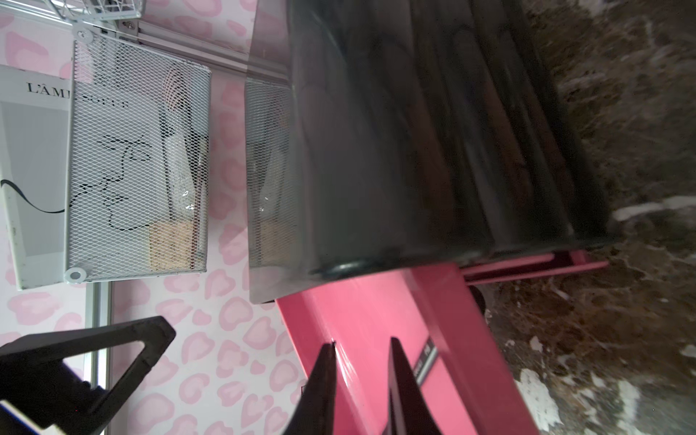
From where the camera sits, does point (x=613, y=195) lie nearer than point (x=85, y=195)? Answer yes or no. Yes
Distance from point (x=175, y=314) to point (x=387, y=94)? Approximately 0.614 m.
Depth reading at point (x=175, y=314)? Close to 0.512 m.
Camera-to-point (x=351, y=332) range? Depth: 0.189 m.
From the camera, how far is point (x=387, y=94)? Maybe 0.077 m.
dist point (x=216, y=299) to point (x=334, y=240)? The distance is about 0.583 m.
